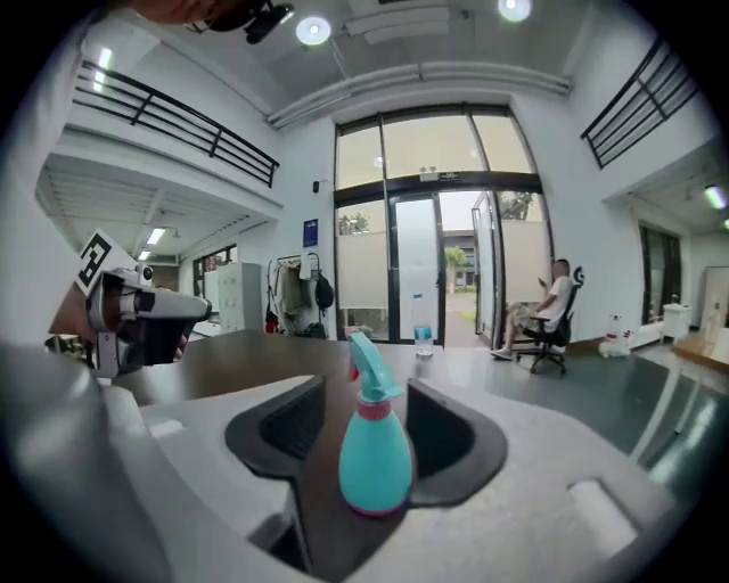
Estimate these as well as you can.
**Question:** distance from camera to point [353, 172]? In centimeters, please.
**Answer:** 263.2

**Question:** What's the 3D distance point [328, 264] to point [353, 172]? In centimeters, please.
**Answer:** 169.4

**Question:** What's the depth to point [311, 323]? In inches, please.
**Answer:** 99.5

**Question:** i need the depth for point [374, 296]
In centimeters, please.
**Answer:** 266.3

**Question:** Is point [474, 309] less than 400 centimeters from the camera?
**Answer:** Yes

